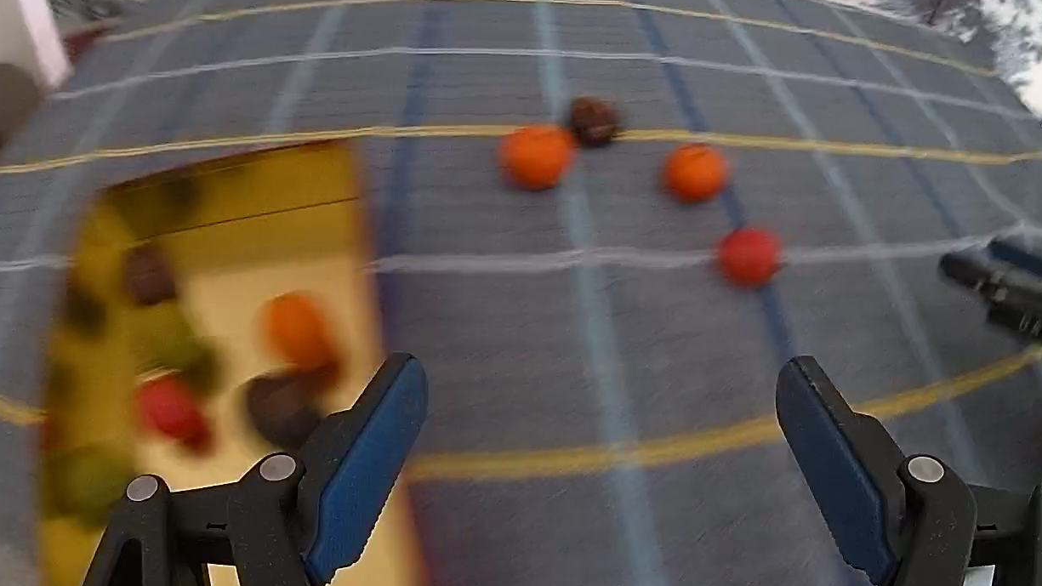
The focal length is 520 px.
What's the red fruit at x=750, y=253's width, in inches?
Roughly 1.4 in.
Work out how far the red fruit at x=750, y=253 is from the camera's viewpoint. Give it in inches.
That's 10.9 in.
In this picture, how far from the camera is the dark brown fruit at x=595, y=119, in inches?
The dark brown fruit at x=595, y=119 sits about 13.3 in away.
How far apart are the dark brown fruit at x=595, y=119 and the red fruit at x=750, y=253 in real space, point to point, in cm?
My estimate is 13.5 cm.
